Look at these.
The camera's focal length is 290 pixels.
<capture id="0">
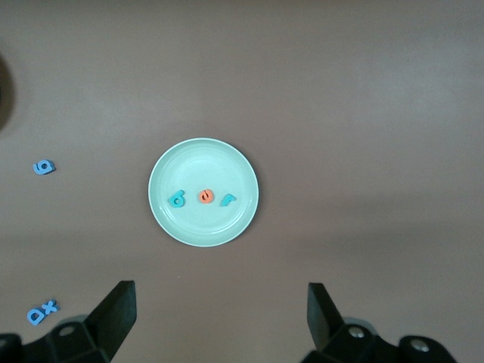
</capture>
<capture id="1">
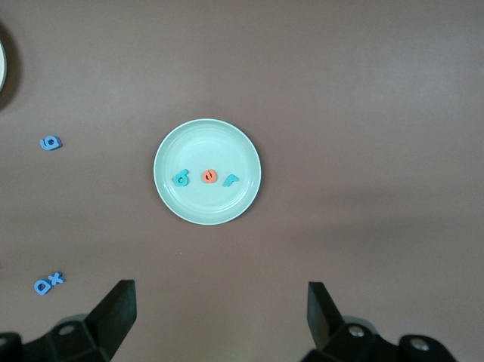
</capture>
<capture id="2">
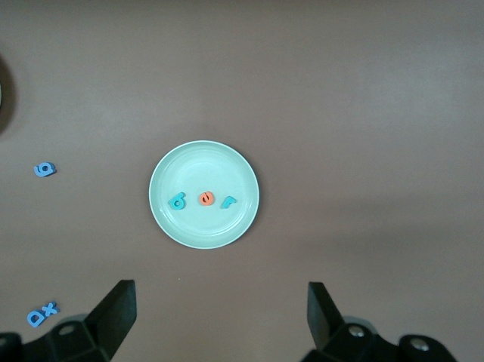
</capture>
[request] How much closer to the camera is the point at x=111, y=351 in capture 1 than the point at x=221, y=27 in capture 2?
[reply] 39.7 centimeters.
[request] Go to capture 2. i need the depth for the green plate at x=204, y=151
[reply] Approx. 53.5 centimeters.
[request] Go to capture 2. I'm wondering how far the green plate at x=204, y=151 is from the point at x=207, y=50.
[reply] Approx. 18.1 centimeters.
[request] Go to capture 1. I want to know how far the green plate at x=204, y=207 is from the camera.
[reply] Approx. 57.3 centimeters.
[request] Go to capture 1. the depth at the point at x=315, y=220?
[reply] Approx. 58.4 centimeters.
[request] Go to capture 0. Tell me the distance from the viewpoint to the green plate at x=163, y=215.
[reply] Approx. 54.5 centimeters.
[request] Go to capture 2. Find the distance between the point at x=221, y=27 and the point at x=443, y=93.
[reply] Approx. 42.0 centimeters.
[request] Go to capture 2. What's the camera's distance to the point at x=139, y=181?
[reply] Approx. 55.3 centimeters.
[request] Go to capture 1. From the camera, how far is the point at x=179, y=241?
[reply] Approx. 59.3 centimeters.
